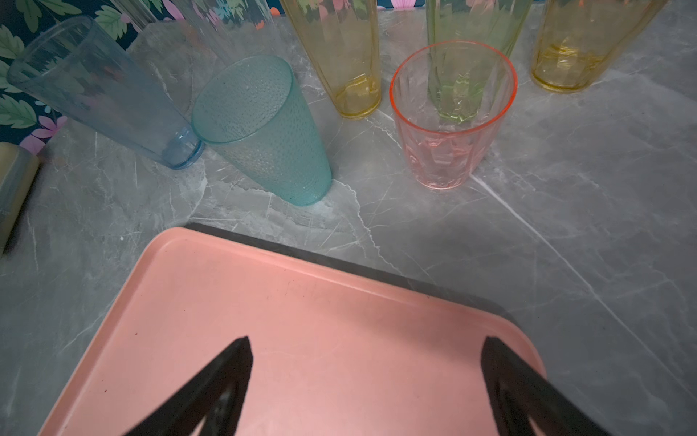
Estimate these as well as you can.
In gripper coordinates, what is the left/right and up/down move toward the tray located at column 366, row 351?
0.4 centimetres to the right, 9.4 centimetres down.
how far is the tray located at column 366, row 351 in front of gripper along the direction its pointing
Roughly 6.5 centimetres.
